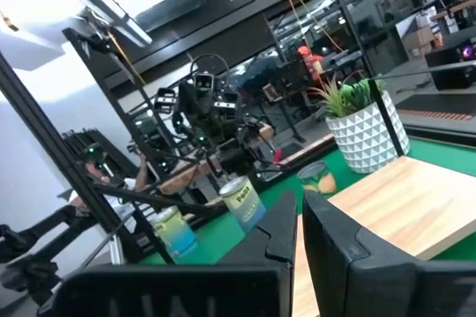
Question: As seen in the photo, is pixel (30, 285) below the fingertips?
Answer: Yes.

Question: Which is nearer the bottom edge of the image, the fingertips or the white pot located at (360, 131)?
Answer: The fingertips are closer to the bottom edge than the white pot located at (360, 131).

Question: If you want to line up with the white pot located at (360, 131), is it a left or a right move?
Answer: Right, that's it.

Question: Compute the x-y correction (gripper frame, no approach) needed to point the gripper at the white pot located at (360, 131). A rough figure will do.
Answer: Go 0.14 m right and 0.09 m down.

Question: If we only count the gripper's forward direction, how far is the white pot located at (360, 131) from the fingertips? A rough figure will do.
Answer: 0.41 m from the fingertips.

